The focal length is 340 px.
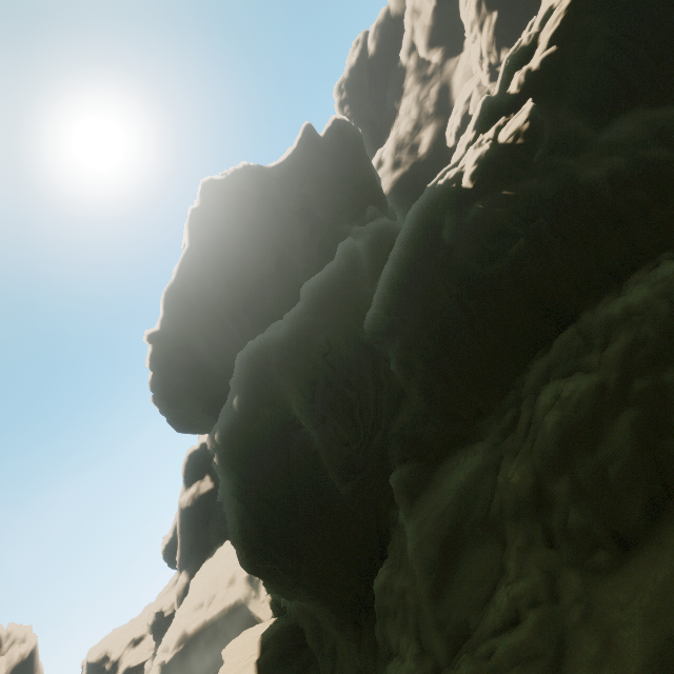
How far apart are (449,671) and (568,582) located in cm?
432

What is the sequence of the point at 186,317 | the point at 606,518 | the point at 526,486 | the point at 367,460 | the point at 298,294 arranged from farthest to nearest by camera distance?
the point at 186,317
the point at 298,294
the point at 367,460
the point at 526,486
the point at 606,518

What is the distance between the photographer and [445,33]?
6744cm

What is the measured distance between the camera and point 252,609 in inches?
2579

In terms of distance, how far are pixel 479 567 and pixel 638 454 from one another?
670 cm

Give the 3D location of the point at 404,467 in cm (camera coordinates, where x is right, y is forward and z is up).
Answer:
(375, 1859, -718)

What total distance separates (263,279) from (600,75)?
103 ft

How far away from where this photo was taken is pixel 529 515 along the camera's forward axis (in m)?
11.7

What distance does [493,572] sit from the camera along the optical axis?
38.9 ft

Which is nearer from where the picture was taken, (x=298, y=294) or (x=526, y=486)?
(x=526, y=486)

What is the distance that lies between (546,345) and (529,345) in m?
0.73

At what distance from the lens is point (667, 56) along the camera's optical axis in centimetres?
1529

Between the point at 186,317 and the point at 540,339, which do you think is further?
the point at 186,317

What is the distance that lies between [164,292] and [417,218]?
32.9 metres

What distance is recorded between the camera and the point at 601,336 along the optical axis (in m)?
12.3

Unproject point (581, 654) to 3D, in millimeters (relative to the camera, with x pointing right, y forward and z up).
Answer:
(5954, 8195, -7722)

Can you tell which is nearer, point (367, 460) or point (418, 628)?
point (418, 628)

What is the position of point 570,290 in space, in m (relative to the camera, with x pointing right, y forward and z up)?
(10.05, 14.52, 2.02)

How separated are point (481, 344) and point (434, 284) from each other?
4.14m

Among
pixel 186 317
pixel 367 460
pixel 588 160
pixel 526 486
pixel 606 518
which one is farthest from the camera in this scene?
pixel 186 317

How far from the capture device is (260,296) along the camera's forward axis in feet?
124

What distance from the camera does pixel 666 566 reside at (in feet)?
26.6

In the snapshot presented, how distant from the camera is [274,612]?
146 feet
